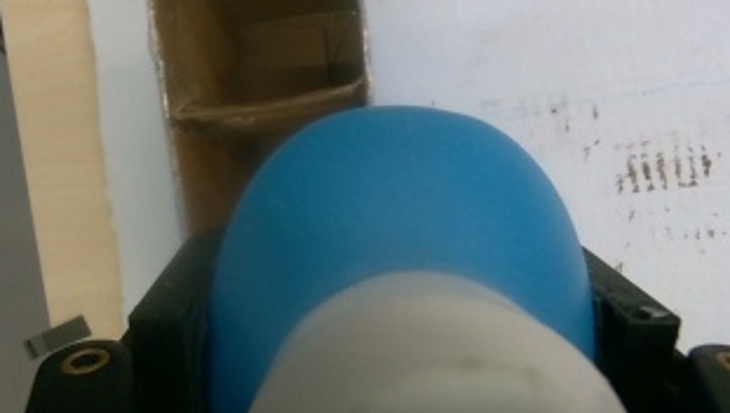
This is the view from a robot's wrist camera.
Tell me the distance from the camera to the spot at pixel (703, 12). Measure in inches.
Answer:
~16 in
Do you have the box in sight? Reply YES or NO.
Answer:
YES
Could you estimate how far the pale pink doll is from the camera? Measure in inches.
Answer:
No pale pink doll in this image
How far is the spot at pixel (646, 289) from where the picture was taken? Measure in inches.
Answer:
~17 in
